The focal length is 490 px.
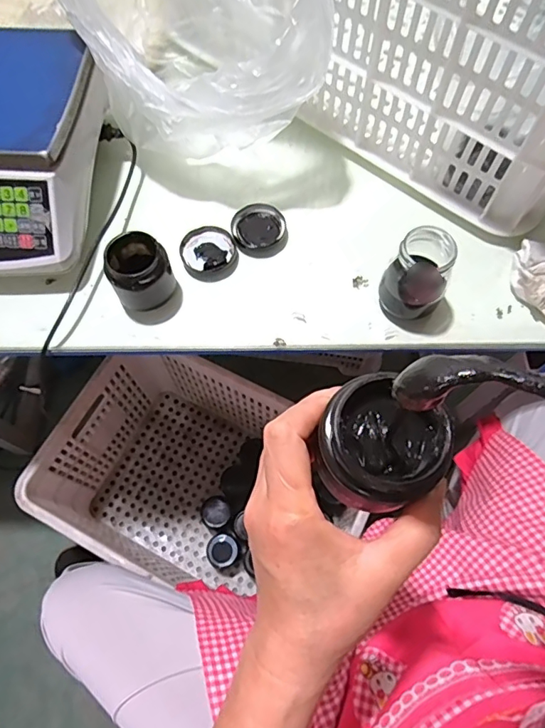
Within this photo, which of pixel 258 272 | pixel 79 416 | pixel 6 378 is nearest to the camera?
pixel 258 272

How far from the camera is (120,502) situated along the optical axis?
1.049 m

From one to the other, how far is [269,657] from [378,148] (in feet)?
1.927

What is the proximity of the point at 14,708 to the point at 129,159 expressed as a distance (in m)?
1.012

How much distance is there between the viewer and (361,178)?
2.091ft

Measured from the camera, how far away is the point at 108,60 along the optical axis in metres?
0.522

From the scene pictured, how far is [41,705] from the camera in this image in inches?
36.65

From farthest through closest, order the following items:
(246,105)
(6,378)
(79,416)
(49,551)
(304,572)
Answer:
1. (6,378)
2. (49,551)
3. (79,416)
4. (246,105)
5. (304,572)

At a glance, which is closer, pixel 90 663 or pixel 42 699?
pixel 90 663

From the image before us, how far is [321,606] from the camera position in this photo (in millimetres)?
230

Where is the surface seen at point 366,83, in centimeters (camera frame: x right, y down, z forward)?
(10.6, -31.6, 54.8)

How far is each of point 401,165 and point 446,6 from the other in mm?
184

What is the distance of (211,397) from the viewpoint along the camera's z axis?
1.130m

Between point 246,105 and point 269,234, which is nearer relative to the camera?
point 246,105

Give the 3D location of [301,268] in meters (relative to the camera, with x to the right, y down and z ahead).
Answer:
(0.034, -0.113, 0.575)

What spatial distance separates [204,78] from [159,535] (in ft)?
2.799

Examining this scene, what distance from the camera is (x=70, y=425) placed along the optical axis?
0.852 meters

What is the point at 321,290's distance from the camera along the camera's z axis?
562 mm

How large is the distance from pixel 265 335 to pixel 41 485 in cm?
53.5

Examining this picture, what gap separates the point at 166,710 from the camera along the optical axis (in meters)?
0.497

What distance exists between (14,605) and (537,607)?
0.975 meters

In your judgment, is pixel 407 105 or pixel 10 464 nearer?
pixel 407 105

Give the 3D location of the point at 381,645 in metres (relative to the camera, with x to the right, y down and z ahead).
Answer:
(0.102, 0.262, 0.452)
